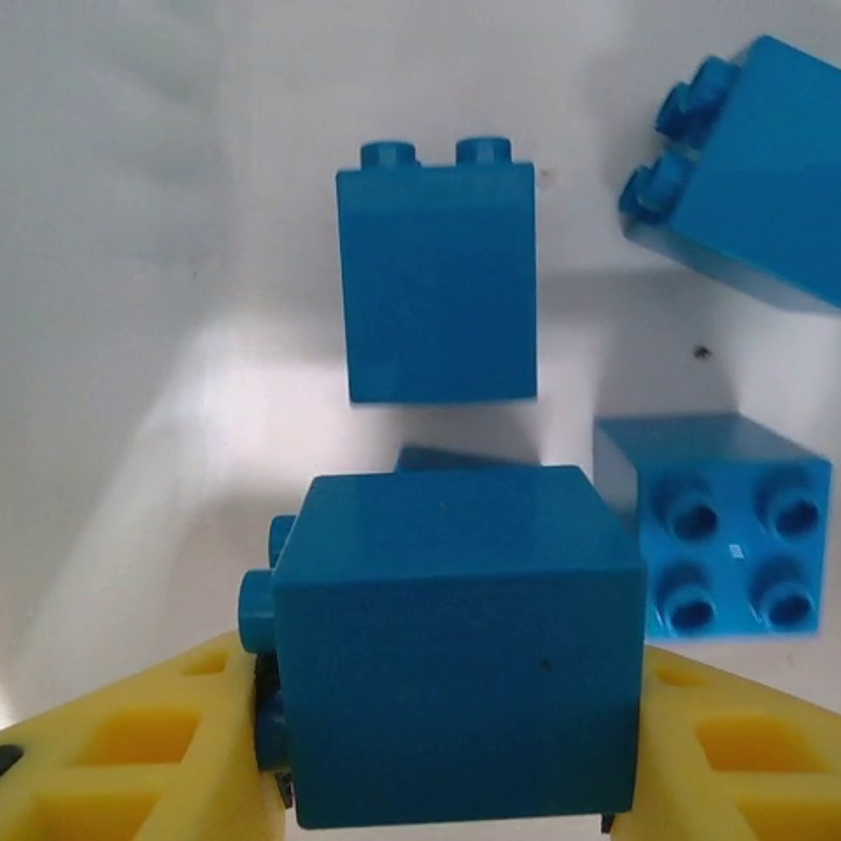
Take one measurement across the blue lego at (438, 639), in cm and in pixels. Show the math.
Actual span: about 4.3 cm
Edge pixels: (246, 649), (644, 630)
Span in the image = sqrt((644 - 246)^2 + (649 - 630)^2) = 398 px
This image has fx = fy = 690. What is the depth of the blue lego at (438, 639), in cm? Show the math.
Depth = focal length * actual span / span in the image = 690 * 4.3 / 398 = 7.5 cm
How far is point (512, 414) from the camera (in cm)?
14.9
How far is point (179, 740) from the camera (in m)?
0.069
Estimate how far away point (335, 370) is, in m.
0.148
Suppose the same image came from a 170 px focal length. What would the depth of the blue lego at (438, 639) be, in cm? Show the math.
Depth = focal length * actual span / span in the image = 170 * 4.3 / 398 = 1.8 cm
